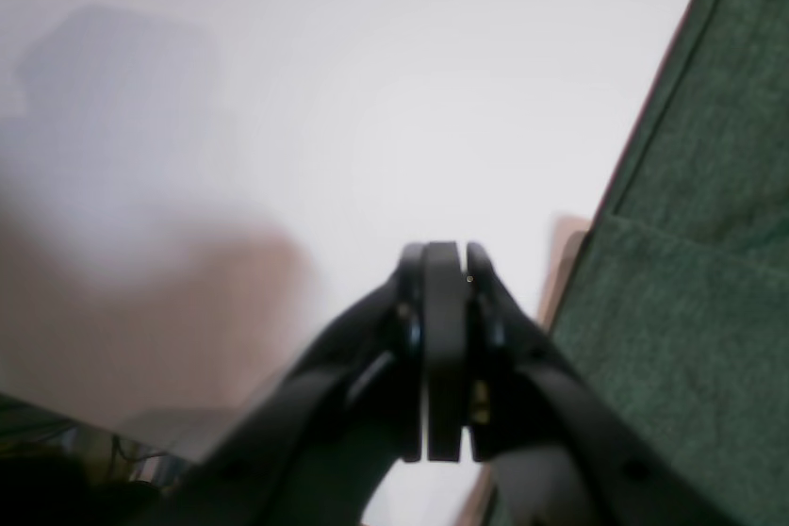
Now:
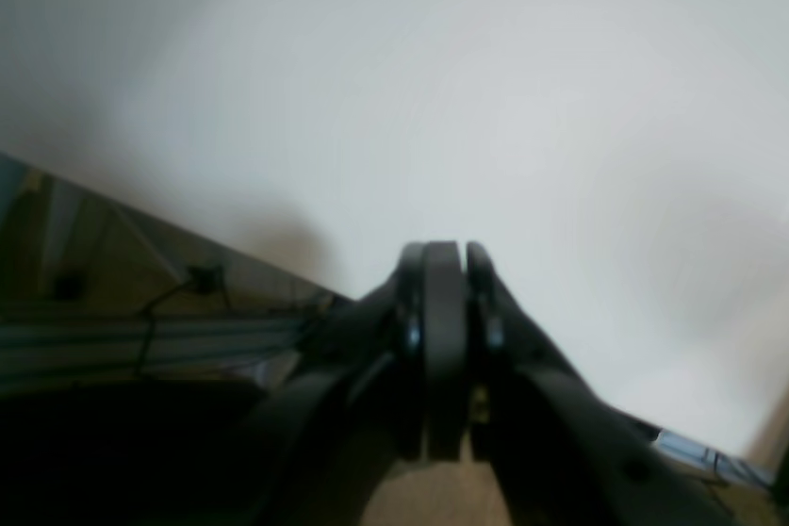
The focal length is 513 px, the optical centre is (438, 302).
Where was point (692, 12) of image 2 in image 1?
[384, 118]
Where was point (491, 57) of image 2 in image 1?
[198, 144]
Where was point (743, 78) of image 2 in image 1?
[428, 184]
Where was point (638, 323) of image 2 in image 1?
hidden
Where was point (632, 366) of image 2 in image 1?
hidden
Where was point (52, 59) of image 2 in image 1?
out of view
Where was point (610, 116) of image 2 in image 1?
[312, 212]
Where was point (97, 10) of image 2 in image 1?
out of view
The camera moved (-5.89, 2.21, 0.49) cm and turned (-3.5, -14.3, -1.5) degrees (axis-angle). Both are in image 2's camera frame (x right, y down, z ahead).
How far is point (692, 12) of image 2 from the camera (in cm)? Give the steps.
Same point in image 1: (384, 118)
Lens distortion: small
With the camera's turn undone = (384, 118) rotated by (3.5, 14.3, 1.5) degrees = (518, 81)
Disparity in x = 518 - 692 = -174 px
Pixels from centre = 518 - 438 = 80 px
Depth = (focal length × move right - pixels from centre × move ahead) / disparity = (513 × (-5.89) - 80 × 0.49) / (-174) = (-3021.57 - 39.2) / (-174) = -3060.77 / (-174) = 17.6 cm
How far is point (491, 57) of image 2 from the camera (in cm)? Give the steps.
Same point in image 1: (198, 144)
Lens distortion: small
With the camera's turn undone = (198, 144) rotated by (3.5, 14.3, 1.5) degrees = (341, 118)
Disparity in x = 341 - 491 = -150 px
Pixels from centre = 341 - 438 = -97 px
Depth = (focal length × move right - pixels from centre × move ahead) / disparity = (513 × (-5.89) - (-97) × 0.49) / (-150) = (-3021.57 - (-47.53)) / (-150) = -2974.04 / (-150) = 19.8 cm
